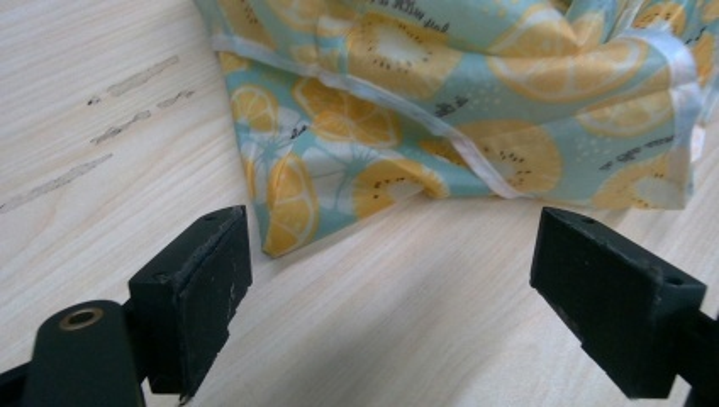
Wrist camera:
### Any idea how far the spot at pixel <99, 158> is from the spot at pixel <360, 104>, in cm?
Just about 12.1 centimeters.

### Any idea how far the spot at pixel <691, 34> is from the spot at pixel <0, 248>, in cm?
Just about 31.5 centimeters.

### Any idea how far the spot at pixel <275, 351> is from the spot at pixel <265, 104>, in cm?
Just about 9.9 centimeters.

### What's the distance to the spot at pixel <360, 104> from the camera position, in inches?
About 6.2 inches.

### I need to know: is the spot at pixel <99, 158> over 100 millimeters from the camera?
Yes.

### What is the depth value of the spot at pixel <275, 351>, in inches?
Somewhere near 5.3 inches.

